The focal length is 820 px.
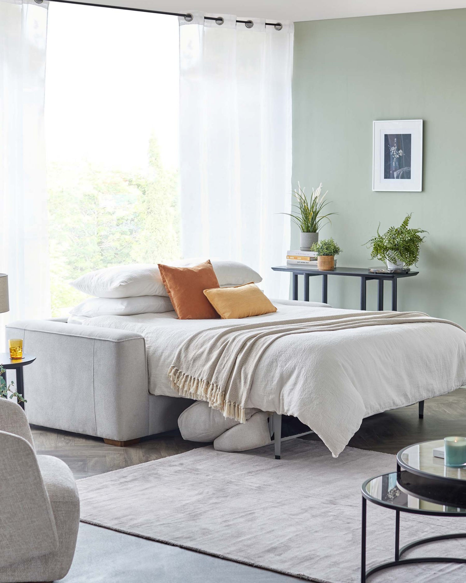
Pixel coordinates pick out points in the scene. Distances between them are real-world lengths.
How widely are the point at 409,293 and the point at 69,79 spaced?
4.76 m

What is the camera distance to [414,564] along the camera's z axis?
2857 mm

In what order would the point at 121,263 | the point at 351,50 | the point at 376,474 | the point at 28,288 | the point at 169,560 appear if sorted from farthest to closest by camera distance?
the point at 121,263, the point at 351,50, the point at 28,288, the point at 376,474, the point at 169,560

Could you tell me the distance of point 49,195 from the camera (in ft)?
30.3

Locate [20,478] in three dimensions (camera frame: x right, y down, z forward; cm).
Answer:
(-63, 55, 242)

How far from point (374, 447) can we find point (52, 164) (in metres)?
6.02

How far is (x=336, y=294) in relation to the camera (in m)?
6.90

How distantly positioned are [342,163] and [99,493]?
4.01 meters

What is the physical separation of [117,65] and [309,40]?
3.24 meters

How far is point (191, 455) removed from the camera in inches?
167

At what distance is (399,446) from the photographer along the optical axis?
174 inches

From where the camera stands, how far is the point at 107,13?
920 cm

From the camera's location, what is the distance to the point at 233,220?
6.73m

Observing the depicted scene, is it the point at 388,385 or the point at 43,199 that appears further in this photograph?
the point at 43,199

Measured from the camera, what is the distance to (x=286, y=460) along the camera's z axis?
415cm

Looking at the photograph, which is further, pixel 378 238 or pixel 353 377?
pixel 378 238

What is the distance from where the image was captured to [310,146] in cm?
694

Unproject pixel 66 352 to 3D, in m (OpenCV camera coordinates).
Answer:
(-0.93, 0.34, 4.58)

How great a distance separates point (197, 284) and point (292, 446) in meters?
1.25

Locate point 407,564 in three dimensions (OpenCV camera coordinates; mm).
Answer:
(608, 950, 2852)

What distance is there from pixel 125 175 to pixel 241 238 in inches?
127

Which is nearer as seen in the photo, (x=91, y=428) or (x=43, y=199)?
(x=91, y=428)

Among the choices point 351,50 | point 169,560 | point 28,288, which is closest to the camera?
point 169,560
